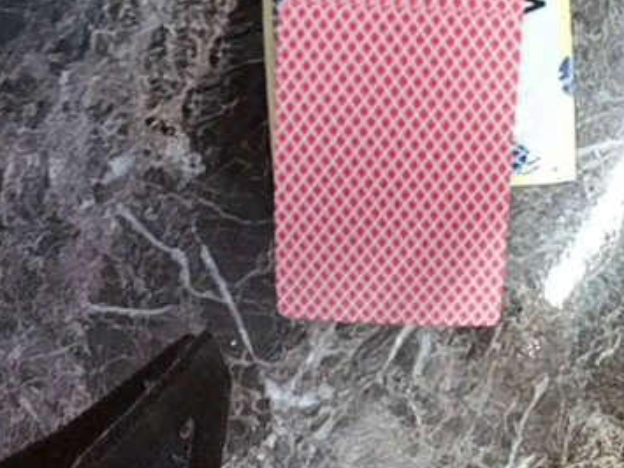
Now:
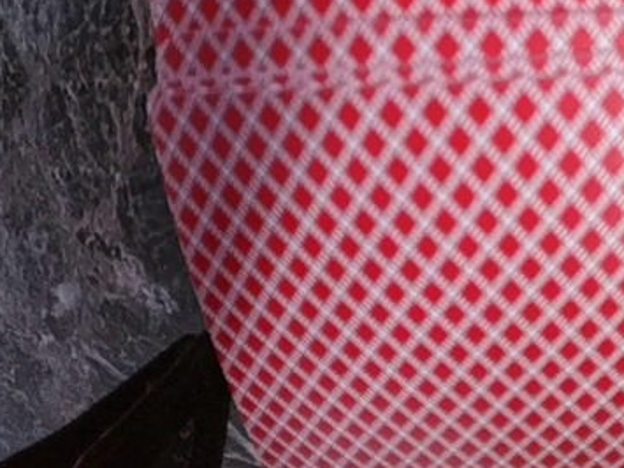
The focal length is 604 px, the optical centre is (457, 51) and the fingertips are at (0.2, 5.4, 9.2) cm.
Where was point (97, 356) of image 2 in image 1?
[127, 213]
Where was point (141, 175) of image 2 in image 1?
[207, 81]
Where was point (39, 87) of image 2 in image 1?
[149, 25]
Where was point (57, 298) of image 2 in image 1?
[110, 168]
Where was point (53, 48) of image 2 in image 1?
[167, 4]
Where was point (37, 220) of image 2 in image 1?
[117, 111]
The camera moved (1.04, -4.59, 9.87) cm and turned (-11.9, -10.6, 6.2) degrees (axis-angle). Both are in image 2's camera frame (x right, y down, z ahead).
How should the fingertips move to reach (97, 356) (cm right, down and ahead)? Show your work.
Same point in image 1: (127, 213)
Lens distortion: too large to triangulate
Estimated depth ≈ 11.2 cm
Right of the camera ≈ -8.5 cm
Down from the camera ≈ 7.2 cm
From the fingertips = (right, down, depth) - fingertips = (-8.5, 7.2, 11.2) - (0.2, 5.4, 9.2) = (-8.7, 1.8, 2.0) cm
Is that point where the fingertips would close? no
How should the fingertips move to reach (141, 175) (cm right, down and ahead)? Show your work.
Same point in image 1: (207, 81)
Lens distortion: large, but it mostly cancels out here
Corrected for the turn = (207, 81) rotated by (11.9, 10.6, -6.2) degrees = (327, -24)
Parallax in y = -24 - 175 = -199 px
Pixels from centre = -24 - 51 = -75 px
Depth = (focal length * move down - pixels from centre * move ahead) / parallax = (604 * (-4.59) - (-75) * 9.87) / (-199) = (-2772.36 - (-740.25)) / (-199) = -2032.11 / (-199) = 10.2 cm
Right of the camera ≈ -6.0 cm
Down from the camera ≈ 2.3 cm
From the fingertips = (right, down, depth) - fingertips = (-6.0, 2.3, 10.2) - (0.2, 5.4, 9.2) = (-6.2, -3.1, 1.0) cm
Is that point where the fingertips would close? no
